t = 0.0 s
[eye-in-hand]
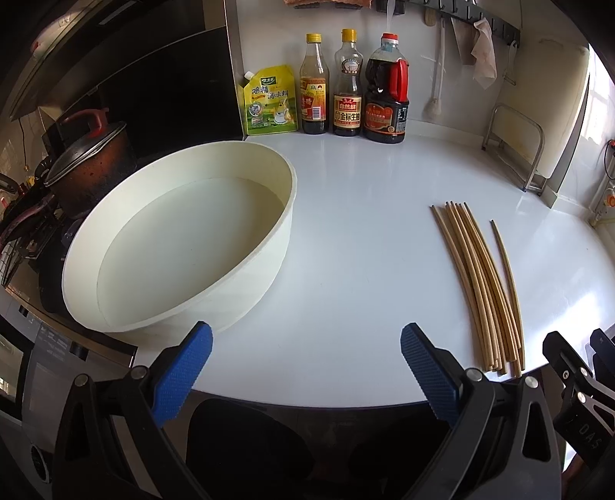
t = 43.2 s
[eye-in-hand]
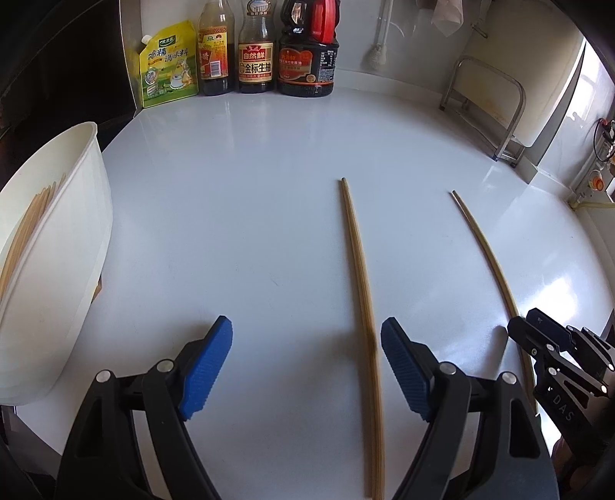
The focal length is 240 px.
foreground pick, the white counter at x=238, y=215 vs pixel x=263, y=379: Pixel x=263, y=379
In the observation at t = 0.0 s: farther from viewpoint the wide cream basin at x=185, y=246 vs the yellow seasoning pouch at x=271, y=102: The yellow seasoning pouch
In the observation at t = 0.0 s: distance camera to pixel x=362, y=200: 12.6 inches
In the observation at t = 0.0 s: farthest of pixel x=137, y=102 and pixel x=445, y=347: Pixel x=137, y=102
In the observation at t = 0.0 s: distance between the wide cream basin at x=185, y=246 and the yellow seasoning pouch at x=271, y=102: 16.9 inches
